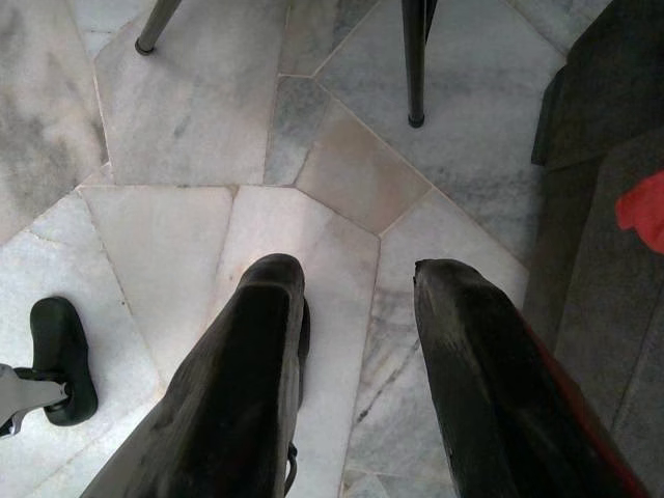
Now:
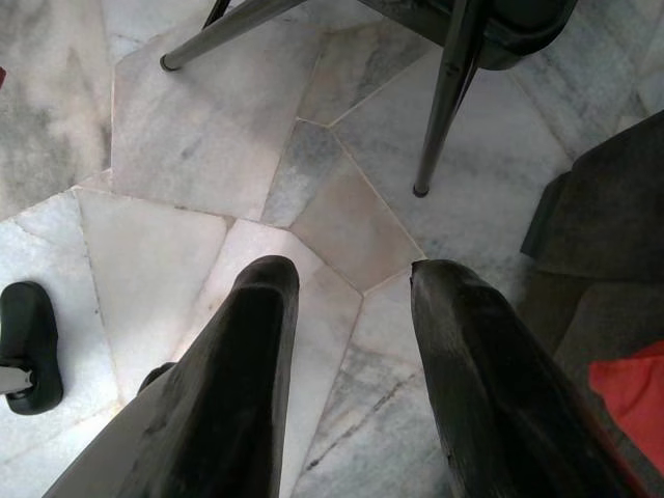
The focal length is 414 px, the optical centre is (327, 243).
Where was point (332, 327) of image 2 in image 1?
[355, 275]
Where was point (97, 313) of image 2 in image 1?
[123, 304]
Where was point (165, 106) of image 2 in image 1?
[149, 90]
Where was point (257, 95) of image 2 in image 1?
[236, 61]
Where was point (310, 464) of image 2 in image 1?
[360, 415]
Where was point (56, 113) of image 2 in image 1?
[47, 119]
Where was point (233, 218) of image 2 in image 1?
[236, 186]
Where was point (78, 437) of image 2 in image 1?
[130, 427]
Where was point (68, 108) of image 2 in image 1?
[58, 111]
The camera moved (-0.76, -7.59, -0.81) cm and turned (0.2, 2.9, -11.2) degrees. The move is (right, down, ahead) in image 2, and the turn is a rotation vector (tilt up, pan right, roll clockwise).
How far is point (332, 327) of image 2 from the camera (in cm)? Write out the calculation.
In image 1: (355, 275)
Lens distortion: small
Without the rotation = (355, 275) rotated by (-0.2, -2.9, 11.2) degrees = (327, 279)
Parallax in y = 279 − 327 = -48 px
Pixels from centre = 279 − 243 = 36 px
Depth = (focal length × move down − pixels from centre × move ahead) ÷ parallax = (414 × (-7.59) − 36 × (-0.81)) ÷ (-48) = (-3142.26 − (-29.16)) ÷ (-48) = -3113.1 ÷ (-48) = 64.9 cm
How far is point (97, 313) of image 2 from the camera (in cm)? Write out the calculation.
In image 1: (123, 304)
Lens distortion: small
Without the rotation = (123, 304) rotated by (-0.2, -2.9, 11.2) degrees = (88, 263)
Parallax in y = 263 − 313 = -50 px
Pixels from centre = 263 − 243 = 20 px
Depth = (focal length × move down − pixels from centre × move ahead) ÷ parallax = (414 × (-7.59) − 20 × (-0.81)) ÷ (-50) = (-3142.26 − (-16.2)) ÷ (-50) = -3126.06 ÷ (-50) = 62.5 cm
